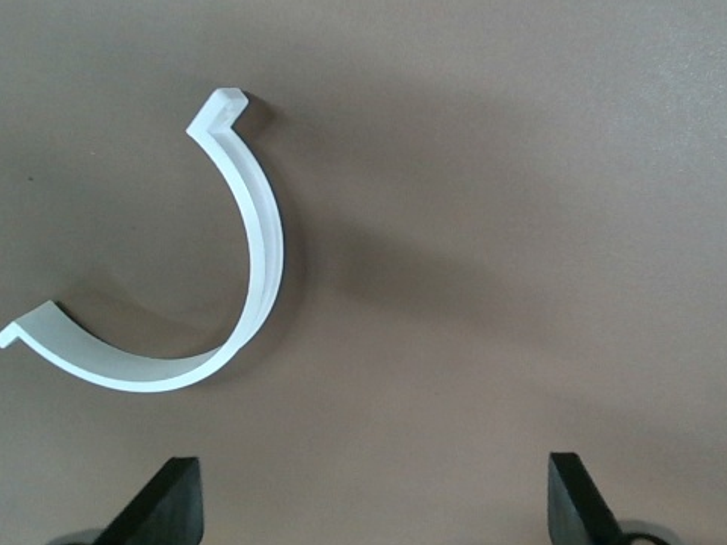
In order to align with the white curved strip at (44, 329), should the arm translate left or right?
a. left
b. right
a. left
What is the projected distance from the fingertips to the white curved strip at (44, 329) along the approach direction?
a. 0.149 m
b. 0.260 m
a. 0.149 m
